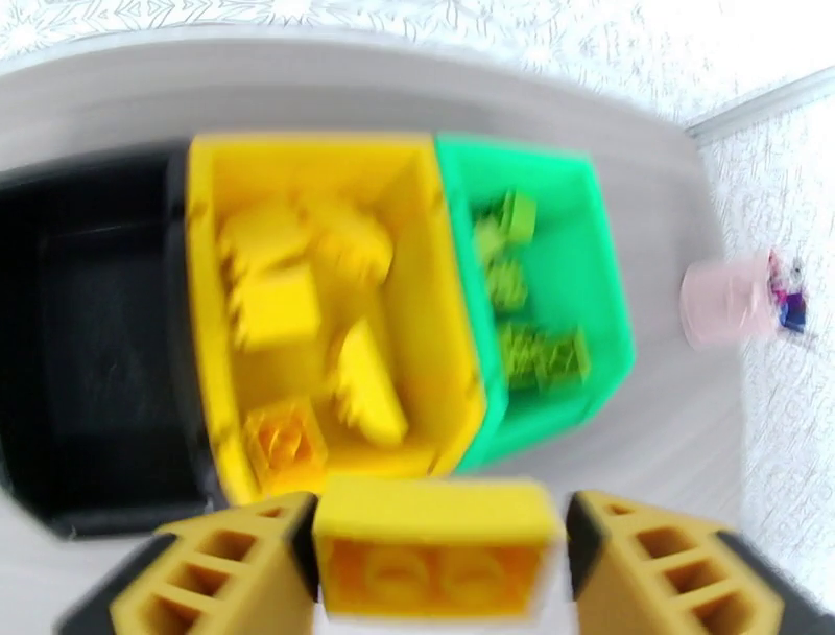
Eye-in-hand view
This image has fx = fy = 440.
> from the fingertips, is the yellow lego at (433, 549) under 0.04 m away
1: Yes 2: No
1
